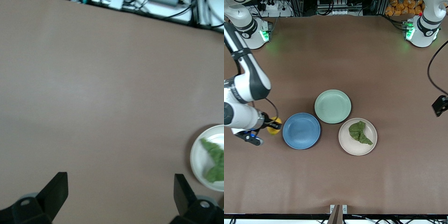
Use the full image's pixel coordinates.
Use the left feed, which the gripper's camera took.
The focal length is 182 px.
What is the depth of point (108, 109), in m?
0.57
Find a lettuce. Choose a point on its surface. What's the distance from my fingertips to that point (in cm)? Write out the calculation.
Where the fingertips would meet: at (121, 182), depth ≈ 16.4 cm
Lettuce: at (219, 161), depth ≈ 53.3 cm
Forward = object depth − fingertip depth = 53.3 − 16.4 = 36.9 cm
Right of the fingertips ≈ 26.7 cm
Down from the fingertips ≈ 7.8 cm
Straight-line distance = √(forward² + right² + down²) = √(36.9² + 26.7² + 7.8²) = 46.2 cm
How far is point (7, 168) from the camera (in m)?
0.57
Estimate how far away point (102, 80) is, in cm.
56.7
